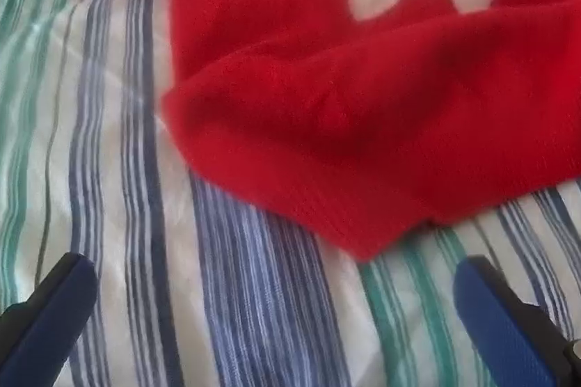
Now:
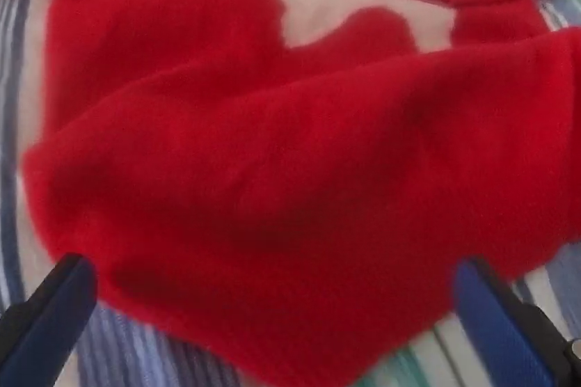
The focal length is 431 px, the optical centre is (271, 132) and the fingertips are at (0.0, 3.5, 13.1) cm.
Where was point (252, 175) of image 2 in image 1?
[327, 101]
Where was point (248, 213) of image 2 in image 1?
[324, 127]
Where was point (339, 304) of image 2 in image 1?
[394, 190]
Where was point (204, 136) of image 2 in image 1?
[291, 79]
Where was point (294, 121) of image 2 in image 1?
[355, 66]
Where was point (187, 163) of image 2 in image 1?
[279, 95]
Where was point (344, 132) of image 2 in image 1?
[393, 71]
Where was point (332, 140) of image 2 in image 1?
[385, 76]
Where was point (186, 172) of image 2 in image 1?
[279, 101]
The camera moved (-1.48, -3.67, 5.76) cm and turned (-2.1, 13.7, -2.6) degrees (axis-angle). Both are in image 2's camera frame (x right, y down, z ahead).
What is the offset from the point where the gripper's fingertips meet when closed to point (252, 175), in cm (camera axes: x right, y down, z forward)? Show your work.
Same point in image 1: (327, 101)
Lens distortion: small
Without the rotation = (327, 101) rotated by (2.1, -13.7, 2.6) degrees = (225, 85)
Parallax in y = 85 - 175 = -90 px
Pixels from centre = 85 - 132 = -47 px
Depth = (focal length * move down - pixels from centre * move ahead) / parallax = (431 * (-3.67) - (-47) * 5.76) / (-90) = (-1581.77 - (-270.72)) / (-90) = -1311.05 / (-90) = 14.6 cm
Right of the camera = (x - centre x) * depth / focal length = (252 - 271) * 14.6 / 431 = -0.6 cm
Down from the camera = (y - centre y) * depth / focal length = (175 - 132) * 14.6 / 431 = 1.5 cm
Offset = (right, down, depth) - fingertips = (-0.6, 1.5, 14.6) - (0.0, 3.5, 13.1) = (-0.6, -2.0, 1.5) cm
Would closing now pinch that exact spot? no
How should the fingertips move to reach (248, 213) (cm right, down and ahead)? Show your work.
Same point in image 1: (324, 127)
Lens distortion: small
Without the rotation = (324, 127) rotated by (2.1, -13.7, 2.6) degrees = (221, 111)
Parallax in y = 111 - 213 = -102 px
Pixels from centre = 111 - 132 = -21 px
Depth = (focal length * move down - pixels from centre * move ahead) / parallax = (431 * (-3.67) - (-21) * 5.76) / (-102) = (-1581.77 - (-120.96)) / (-102) = -1460.81 / (-102) = 14.3 cm
Right of the camera = (x - centre x) * depth / focal length = (248 - 271) * 14.3 / 431 = -0.8 cm
Down from the camera = (y - centre y) * depth / focal length = (213 - 132) * 14.3 / 431 = 2.7 cm
Offset = (right, down, depth) - fingertips = (-0.8, 2.7, 14.3) - (0.0, 3.5, 13.1) = (-0.8, -0.8, 1.2) cm
Would closing now pinch that exact spot? maybe
